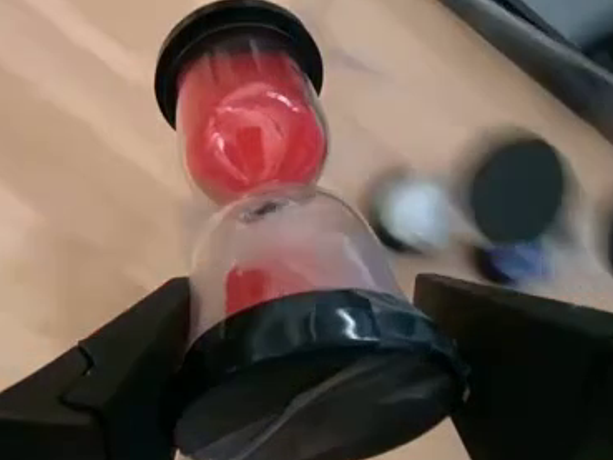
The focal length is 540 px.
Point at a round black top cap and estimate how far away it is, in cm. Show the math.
Position in the image: (323, 376)
Edge pixels: (180, 400), (458, 360)
Apparent span = √((458 - 180)² + (400 - 360)²) = 281 px
True span ≈ 4.0 cm
Distance = focal length · true span / apparent span = 540 · 4.0 / 281 = 7.7 cm
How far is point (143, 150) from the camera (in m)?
0.29
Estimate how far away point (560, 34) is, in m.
0.32
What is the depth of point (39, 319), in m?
0.27
